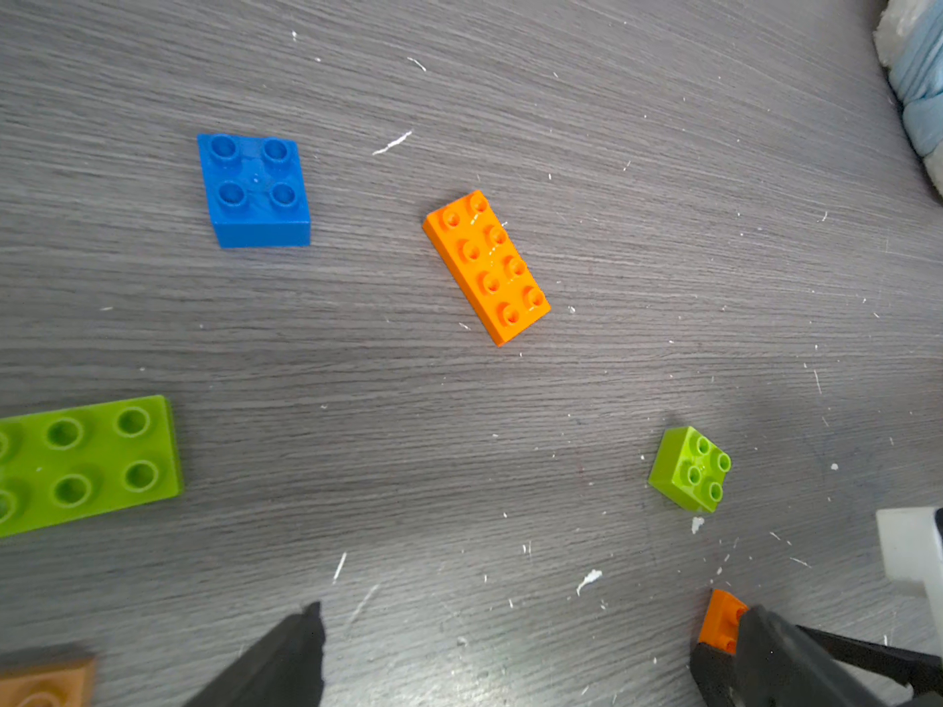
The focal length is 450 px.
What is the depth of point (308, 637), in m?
0.093
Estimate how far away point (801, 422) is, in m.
0.307
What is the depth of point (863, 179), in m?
0.411
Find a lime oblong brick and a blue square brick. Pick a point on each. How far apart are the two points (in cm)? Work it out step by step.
Lime oblong brick: at (40, 483), depth ≈ 13.0 cm
Blue square brick: at (259, 210), depth ≈ 16.1 cm
Offset across the image ≈ 9.7 cm
Depth offset = 16.1 - 13.0 = 3.1 cm
Total distance = √(offset across the image² + depth offset²) = √(9.7² + 3.1²) = 10.2 cm
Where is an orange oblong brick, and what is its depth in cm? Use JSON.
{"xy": [719, 614], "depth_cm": 23.6}
